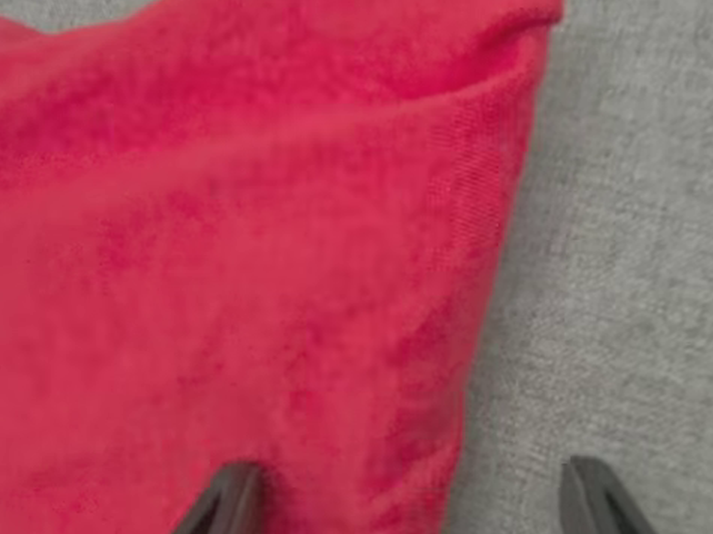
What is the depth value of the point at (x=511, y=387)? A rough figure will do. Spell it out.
Eleven centimetres.
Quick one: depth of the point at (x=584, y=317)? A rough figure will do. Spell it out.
Eleven centimetres.
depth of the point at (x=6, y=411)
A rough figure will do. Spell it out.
Thirteen centimetres.
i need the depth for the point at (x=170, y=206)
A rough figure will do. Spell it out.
Twelve centimetres.
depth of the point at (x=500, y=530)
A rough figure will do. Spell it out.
Ten centimetres.
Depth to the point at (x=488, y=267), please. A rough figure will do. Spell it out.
Eleven centimetres.
